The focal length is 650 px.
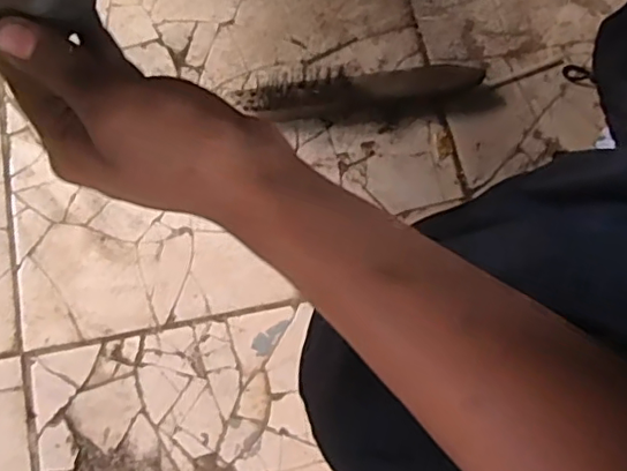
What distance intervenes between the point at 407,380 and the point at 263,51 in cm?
42.6

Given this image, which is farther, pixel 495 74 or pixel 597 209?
pixel 495 74

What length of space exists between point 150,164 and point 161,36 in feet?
1.374

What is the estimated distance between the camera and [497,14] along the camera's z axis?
63.3 centimetres

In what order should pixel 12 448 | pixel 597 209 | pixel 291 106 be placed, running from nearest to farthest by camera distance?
pixel 597 209 → pixel 12 448 → pixel 291 106

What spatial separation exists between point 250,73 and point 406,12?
165 mm

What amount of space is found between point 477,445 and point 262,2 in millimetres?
494

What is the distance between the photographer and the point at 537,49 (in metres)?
0.623

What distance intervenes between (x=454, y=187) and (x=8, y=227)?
397 mm

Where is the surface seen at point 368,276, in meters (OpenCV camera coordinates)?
(0.023, 0.017, 0.274)

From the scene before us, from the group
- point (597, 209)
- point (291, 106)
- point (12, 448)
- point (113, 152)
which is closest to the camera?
point (113, 152)

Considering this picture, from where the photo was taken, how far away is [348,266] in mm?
274

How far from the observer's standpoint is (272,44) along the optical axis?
62.6 cm

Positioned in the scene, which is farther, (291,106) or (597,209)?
(291,106)

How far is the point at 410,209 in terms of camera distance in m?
0.577

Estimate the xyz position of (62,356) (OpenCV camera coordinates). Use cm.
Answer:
(-20.9, 10.0, 53.5)

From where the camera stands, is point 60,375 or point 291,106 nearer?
point 60,375

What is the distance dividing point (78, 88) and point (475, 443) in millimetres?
220

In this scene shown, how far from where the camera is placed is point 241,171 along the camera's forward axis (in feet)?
0.843

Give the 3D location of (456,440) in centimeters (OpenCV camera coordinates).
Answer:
(6.3, 9.0, 28.6)

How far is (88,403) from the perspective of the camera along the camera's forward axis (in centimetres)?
52.6

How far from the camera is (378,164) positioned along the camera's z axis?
1.941 ft

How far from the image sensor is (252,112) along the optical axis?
0.586m
